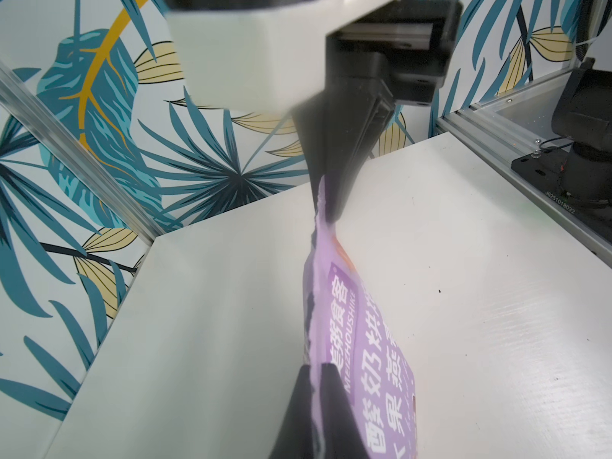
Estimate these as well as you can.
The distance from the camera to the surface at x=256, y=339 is 35.4 cm.
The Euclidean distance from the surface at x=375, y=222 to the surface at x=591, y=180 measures 26.1 cm.
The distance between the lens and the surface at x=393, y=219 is 41.4 cm.
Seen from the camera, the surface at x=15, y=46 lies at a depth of 43.8 cm.
